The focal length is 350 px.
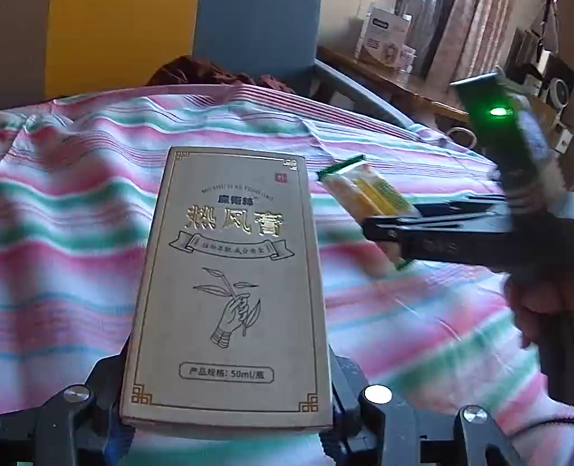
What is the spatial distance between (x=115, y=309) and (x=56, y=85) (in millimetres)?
799

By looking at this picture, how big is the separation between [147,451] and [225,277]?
0.087 metres

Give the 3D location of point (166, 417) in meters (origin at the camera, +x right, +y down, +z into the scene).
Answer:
(-0.025, 0.040, 0.064)

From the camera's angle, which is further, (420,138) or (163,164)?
(420,138)

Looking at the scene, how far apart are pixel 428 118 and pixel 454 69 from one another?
615 millimetres

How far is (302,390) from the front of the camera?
7.4cm

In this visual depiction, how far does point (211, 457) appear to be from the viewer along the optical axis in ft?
0.389

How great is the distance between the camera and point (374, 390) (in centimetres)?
7.6

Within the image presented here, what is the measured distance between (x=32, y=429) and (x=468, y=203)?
290mm

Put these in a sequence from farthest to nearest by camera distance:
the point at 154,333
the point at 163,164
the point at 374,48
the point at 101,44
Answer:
the point at 374,48, the point at 101,44, the point at 163,164, the point at 154,333

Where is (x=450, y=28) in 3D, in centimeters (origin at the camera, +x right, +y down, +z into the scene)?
(81.3, -93.1, 128.5)

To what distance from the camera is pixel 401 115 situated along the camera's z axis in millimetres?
757

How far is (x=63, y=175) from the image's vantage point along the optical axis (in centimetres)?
23.2

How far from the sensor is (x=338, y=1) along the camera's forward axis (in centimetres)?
116.2

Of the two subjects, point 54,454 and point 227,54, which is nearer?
point 54,454

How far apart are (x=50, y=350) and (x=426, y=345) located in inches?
8.81

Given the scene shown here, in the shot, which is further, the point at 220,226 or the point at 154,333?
the point at 220,226

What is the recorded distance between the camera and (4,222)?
0.563 feet

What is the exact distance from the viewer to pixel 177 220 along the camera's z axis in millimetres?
98

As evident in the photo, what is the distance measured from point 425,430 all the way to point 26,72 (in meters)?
0.955

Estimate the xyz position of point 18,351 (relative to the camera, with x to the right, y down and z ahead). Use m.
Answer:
(-0.128, 0.060, 0.124)

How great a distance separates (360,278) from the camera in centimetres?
24.8

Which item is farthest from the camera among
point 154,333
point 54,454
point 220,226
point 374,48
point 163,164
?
point 374,48
